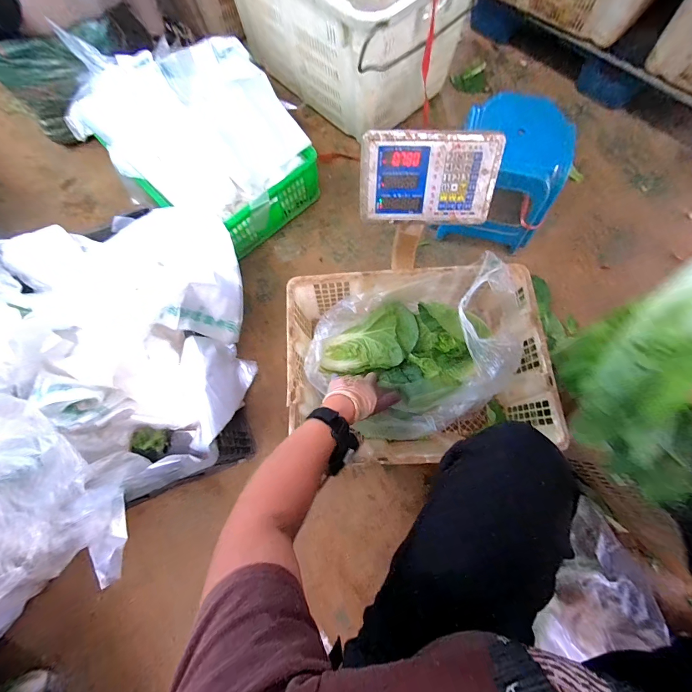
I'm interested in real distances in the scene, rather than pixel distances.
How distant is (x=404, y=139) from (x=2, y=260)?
813 mm

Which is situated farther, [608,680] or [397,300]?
[397,300]

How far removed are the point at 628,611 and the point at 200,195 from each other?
1.309m

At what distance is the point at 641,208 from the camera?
0.959m

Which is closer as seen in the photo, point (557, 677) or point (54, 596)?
point (557, 677)

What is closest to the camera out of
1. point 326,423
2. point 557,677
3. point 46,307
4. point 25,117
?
point 557,677

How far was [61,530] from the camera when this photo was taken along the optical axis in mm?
475

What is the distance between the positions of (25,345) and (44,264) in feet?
0.664

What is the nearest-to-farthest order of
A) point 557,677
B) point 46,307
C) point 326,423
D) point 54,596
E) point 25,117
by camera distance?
point 557,677, point 326,423, point 46,307, point 54,596, point 25,117

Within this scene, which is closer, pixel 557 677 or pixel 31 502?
pixel 557 677

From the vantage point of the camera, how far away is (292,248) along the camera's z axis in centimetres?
95.2

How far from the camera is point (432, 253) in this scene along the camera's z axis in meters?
0.946

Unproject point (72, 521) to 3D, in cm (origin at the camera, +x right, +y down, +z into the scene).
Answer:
(-42.4, 27.3, 49.5)

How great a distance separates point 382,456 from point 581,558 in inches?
20.15

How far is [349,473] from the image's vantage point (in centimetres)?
75.8

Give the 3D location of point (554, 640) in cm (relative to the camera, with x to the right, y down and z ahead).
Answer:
(32.6, 46.1, 50.0)

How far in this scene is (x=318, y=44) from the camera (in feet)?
2.755

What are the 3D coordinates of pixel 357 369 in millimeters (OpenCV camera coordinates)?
(24, 49, 674)

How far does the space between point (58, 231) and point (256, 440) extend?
2.060 ft

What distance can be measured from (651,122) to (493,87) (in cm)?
50.7

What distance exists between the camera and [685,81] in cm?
88.6

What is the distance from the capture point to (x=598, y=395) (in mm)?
303

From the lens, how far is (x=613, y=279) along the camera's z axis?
904 mm
